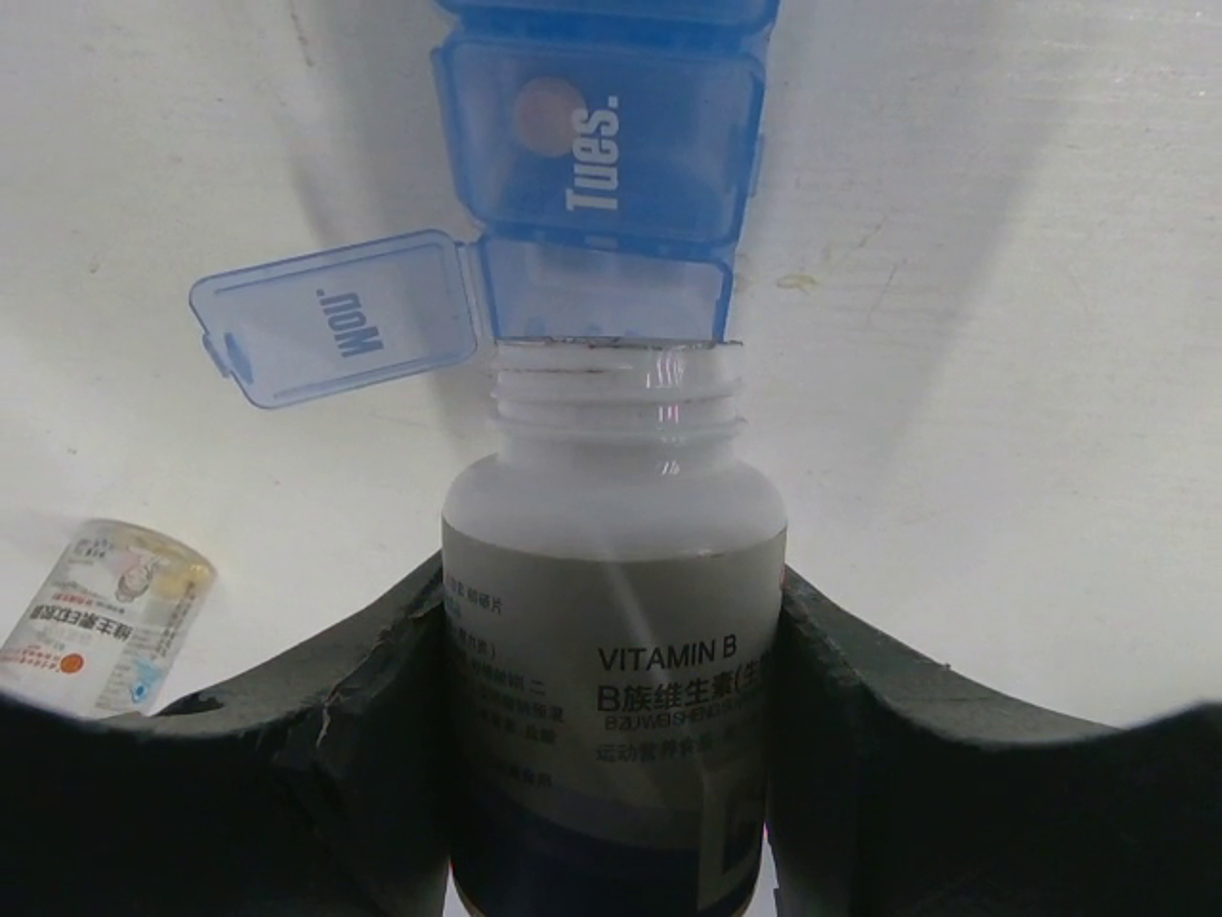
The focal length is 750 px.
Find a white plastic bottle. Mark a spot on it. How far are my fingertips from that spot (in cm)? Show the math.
Where the fingertips would meet: pixel (612, 557), depth: about 14.9 cm
White plastic bottle: pixel (613, 553), depth: about 8.8 cm
Forward = object depth - fingertip depth = 8.8 - 14.9 = -6.1 cm
Right of the fingertips: about 0.0 cm
Down from the fingertips: about -0.8 cm
Distance = sqrt(forward^2 + right^2 + down^2) = sqrt((-6.1)^2 + 0.0^2 + (-0.8)^2) = 6.2 cm
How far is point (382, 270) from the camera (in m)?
0.111
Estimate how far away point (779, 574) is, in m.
0.104
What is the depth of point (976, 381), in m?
0.146
